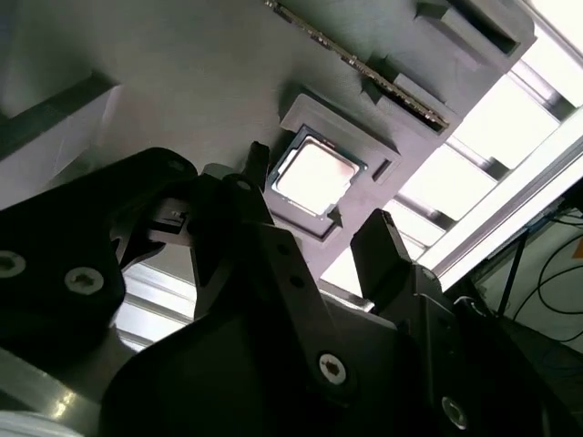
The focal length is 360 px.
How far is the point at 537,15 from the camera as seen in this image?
152 mm

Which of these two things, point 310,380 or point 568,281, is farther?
point 568,281

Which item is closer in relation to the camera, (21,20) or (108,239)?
(108,239)

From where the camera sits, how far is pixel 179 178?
0.10 m

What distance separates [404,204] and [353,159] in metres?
0.06

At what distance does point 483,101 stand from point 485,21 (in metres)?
0.05

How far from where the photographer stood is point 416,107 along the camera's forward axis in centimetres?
14.2

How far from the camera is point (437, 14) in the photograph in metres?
0.13

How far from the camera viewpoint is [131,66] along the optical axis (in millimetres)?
155

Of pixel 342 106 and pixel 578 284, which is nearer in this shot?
pixel 342 106

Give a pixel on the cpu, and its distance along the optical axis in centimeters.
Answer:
(313, 173), 17.0 centimeters

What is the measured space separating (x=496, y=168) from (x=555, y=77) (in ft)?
0.16

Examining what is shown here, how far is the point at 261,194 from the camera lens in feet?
0.37

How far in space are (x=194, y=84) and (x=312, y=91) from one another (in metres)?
0.05

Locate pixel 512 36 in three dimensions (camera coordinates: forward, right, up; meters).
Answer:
(0.130, 0.081, 0.066)

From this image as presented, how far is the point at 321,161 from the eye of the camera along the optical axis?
167 mm

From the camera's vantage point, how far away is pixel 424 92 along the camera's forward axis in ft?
0.46

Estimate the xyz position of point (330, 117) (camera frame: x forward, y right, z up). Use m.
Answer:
(0.158, 0.017, 0.043)
